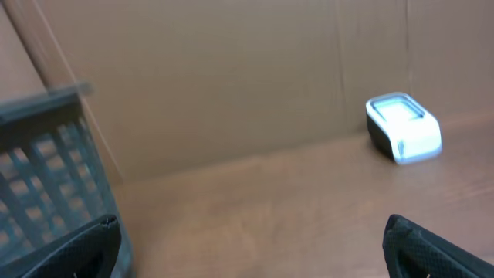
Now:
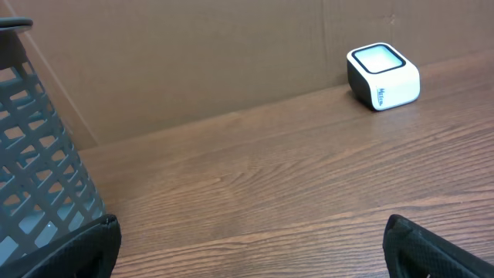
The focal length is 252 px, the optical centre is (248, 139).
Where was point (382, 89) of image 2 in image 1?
[402, 142]
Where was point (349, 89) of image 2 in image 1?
[368, 138]
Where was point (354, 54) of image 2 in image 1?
[373, 103]
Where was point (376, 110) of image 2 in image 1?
[397, 162]
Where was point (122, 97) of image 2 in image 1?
[151, 139]
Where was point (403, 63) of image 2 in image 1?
[422, 114]
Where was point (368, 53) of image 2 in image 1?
[387, 103]
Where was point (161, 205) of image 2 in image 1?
[184, 248]
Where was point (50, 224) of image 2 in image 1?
hidden
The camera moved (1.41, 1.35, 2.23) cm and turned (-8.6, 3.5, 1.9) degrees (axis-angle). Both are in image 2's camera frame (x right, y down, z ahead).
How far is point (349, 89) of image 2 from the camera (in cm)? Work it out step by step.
In image 1: (368, 138)
Lens distortion: small
With the camera's turn undone = (368, 138) rotated by (8.6, -3.5, -1.9) degrees = (350, 97)
Shift in y = 97 - 89 = 8 px, too small to triangulate
Depth ≈ 55.5 cm
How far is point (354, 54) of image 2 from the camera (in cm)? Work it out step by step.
In image 1: (373, 103)
Lens distortion: small
With the camera's turn undone = (373, 103) rotated by (8.6, -3.5, -1.9) degrees = (356, 61)
Shift in y = 61 - 54 = 7 px, too small to triangulate
Depth ≈ 47.9 cm
